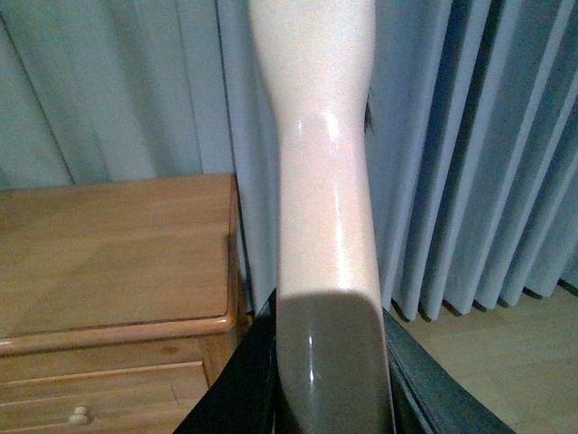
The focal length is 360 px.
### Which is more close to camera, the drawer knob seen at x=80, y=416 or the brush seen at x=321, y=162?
The brush.

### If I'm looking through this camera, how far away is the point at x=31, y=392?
49.9 cm.

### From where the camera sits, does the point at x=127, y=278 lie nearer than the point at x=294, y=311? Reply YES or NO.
NO.

